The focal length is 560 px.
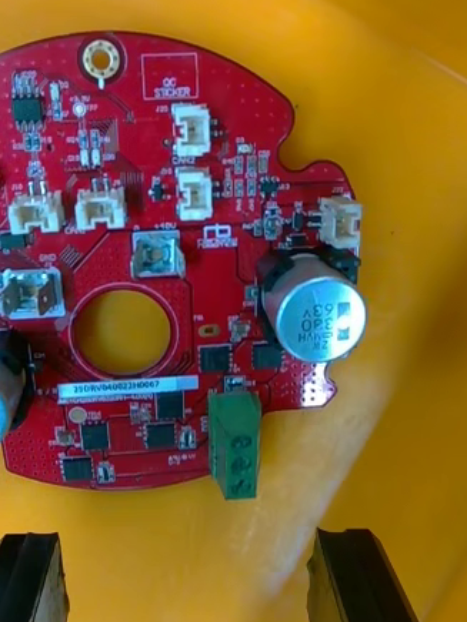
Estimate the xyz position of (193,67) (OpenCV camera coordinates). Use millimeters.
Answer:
(-7, -41, 92)

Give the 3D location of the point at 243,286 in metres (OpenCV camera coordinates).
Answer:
(0.002, -0.005, 0.108)

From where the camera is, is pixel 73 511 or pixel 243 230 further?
pixel 73 511

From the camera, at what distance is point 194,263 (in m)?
0.10

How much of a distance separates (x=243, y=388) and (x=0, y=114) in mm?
69

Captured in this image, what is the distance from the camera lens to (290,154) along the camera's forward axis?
4.45 inches

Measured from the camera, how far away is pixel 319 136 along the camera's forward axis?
0.371ft

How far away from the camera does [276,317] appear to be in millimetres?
95

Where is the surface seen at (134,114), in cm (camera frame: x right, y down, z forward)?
(-1.7, -3.4, 9.3)

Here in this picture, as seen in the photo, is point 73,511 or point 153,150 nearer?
point 153,150

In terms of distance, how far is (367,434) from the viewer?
0.13 m

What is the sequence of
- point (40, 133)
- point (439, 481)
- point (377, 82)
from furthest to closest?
point (439, 481) > point (377, 82) > point (40, 133)

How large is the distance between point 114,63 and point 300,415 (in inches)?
3.20

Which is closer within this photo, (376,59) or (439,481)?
(376,59)

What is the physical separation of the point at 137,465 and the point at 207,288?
4.2 centimetres

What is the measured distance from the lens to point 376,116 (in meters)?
0.11

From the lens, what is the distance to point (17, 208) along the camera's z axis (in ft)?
0.29

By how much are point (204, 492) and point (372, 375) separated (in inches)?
1.78

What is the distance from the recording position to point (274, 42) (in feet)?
0.35

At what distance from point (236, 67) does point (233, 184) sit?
0.02 meters

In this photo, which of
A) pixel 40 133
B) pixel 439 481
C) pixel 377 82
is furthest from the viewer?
pixel 439 481

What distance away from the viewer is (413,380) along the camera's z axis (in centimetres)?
12.8
